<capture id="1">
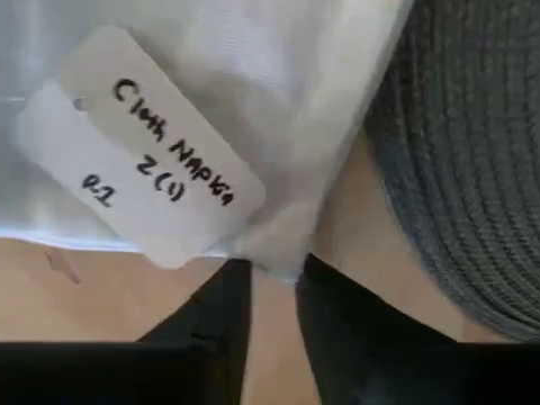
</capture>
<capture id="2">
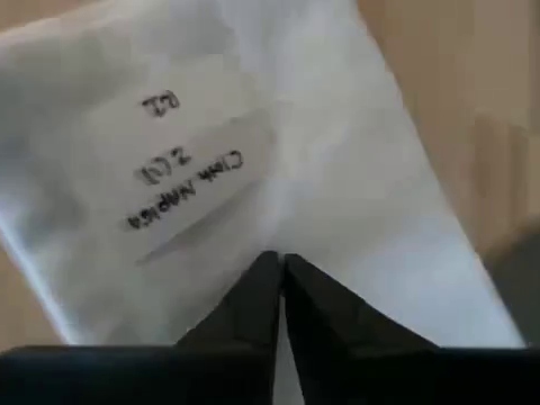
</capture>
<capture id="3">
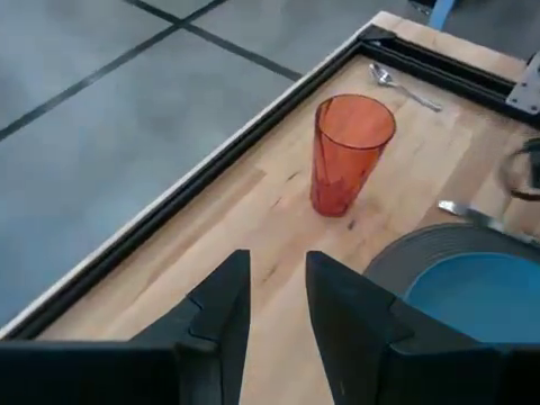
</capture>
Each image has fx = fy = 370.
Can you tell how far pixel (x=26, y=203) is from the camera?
149.3 cm
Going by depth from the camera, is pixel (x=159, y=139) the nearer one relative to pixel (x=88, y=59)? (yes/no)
yes
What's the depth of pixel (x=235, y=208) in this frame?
54.0 cm
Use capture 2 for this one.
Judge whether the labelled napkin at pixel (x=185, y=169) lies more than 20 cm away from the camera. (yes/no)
no
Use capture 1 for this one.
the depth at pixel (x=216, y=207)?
9.7 cm
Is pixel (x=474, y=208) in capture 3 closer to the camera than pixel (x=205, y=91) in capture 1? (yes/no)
no
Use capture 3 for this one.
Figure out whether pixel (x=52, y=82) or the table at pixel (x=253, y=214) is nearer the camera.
the table at pixel (x=253, y=214)
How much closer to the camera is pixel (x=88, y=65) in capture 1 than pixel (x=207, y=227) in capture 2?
2.5 cm
